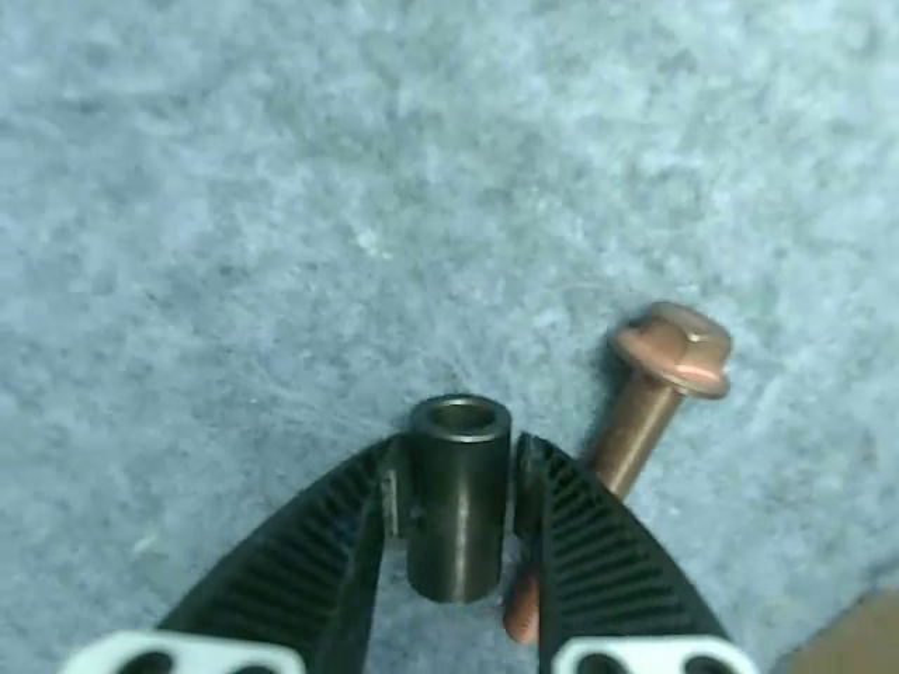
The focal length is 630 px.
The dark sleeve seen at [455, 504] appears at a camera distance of 10.7 cm.
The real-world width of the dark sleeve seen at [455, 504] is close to 1.7 cm.
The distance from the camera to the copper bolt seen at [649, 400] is 10.6 cm.
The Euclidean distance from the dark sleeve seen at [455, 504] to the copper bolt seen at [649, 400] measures 3.7 cm.
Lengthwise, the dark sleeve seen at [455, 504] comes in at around 3.8 cm.
